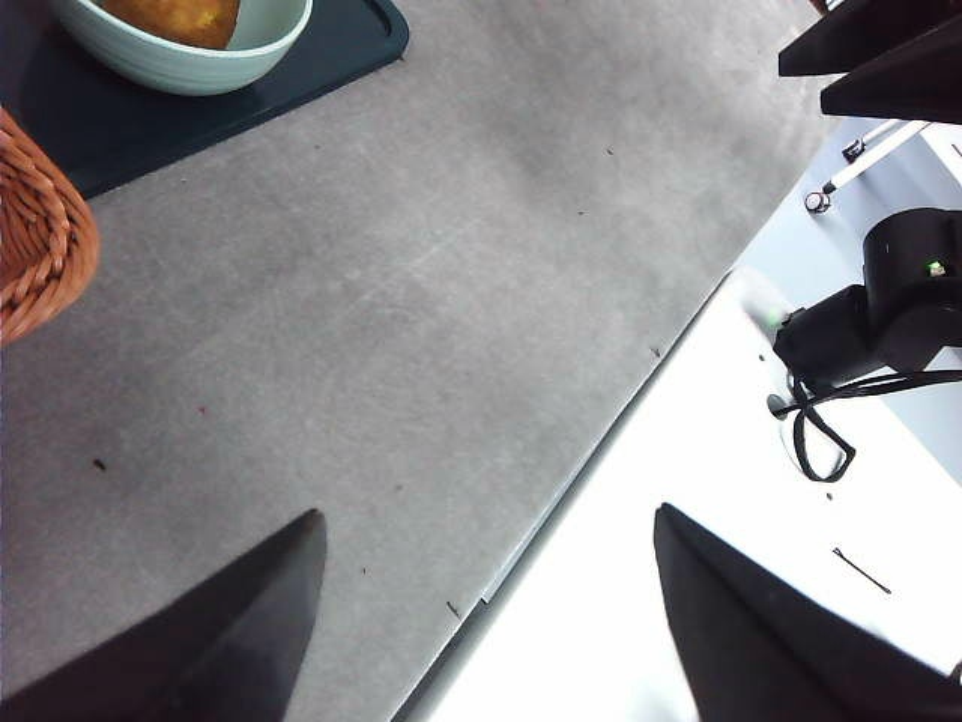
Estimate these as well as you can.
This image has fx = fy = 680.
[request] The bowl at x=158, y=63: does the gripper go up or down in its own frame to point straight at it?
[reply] Up
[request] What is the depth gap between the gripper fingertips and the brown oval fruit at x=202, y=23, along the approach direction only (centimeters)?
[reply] 24.1 centimeters
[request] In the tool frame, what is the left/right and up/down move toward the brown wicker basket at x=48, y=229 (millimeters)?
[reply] Left by 149 millimeters, then up by 32 millimeters
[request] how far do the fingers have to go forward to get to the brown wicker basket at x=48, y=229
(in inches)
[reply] 4.9 inches
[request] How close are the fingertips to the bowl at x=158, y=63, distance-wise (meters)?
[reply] 0.277 meters
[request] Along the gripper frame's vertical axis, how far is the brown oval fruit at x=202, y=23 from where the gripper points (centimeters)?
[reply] Up by 10.6 centimeters
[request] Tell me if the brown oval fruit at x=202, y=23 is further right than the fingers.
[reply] No
